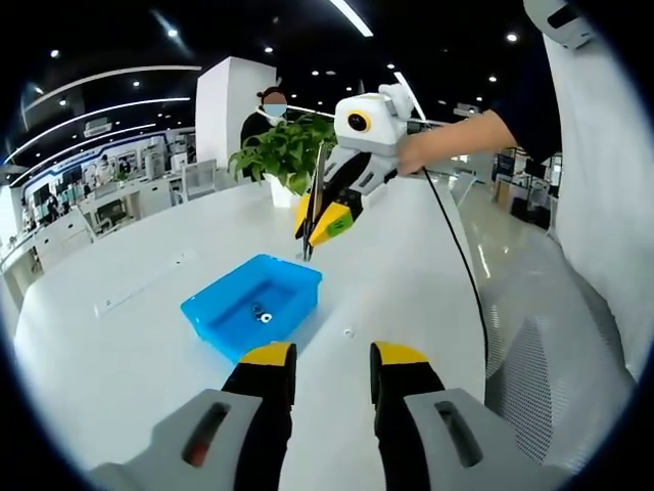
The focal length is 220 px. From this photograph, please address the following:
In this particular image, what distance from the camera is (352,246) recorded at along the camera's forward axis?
49.8cm

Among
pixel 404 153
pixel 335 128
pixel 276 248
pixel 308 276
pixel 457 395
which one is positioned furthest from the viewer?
pixel 276 248

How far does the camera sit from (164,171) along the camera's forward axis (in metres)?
2.355

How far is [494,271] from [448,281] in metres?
2.141

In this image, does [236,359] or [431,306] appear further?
[431,306]

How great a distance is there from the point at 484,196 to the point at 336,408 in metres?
6.626

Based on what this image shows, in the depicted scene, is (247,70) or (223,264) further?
(247,70)

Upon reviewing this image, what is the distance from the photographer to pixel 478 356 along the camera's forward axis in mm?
208

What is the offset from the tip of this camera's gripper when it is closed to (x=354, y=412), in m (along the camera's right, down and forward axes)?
(0.019, 0.105, 0.049)

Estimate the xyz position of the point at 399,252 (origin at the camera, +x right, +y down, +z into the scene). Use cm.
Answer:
(15.4, 1.3, 47.5)

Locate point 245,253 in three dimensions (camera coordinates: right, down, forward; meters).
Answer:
(-0.189, 0.015, 0.453)

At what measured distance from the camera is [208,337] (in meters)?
0.195

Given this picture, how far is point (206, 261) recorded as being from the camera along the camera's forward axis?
41.1 centimetres

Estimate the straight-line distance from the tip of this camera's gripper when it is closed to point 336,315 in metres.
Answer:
0.184

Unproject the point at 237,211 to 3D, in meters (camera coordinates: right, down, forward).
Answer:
(-0.344, -0.128, 0.734)

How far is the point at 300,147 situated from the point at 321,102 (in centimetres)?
524.5

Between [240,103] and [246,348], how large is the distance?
3515 millimetres

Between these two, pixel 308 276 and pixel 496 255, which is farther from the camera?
pixel 496 255

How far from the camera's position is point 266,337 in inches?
8.21

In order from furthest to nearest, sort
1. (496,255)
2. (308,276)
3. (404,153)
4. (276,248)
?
1. (496,255)
2. (276,248)
3. (308,276)
4. (404,153)

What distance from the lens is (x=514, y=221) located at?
3.505 metres

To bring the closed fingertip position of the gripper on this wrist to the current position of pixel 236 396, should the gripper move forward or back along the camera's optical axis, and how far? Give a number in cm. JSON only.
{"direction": "back", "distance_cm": 6.3}

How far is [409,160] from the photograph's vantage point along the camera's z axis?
0.259m

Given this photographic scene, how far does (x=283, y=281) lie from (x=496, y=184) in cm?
610.7

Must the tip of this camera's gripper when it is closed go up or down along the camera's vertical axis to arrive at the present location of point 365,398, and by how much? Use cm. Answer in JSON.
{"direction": "down", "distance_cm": 9.8}

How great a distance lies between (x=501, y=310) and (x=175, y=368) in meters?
0.481

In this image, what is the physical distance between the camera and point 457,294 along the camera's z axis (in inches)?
13.07
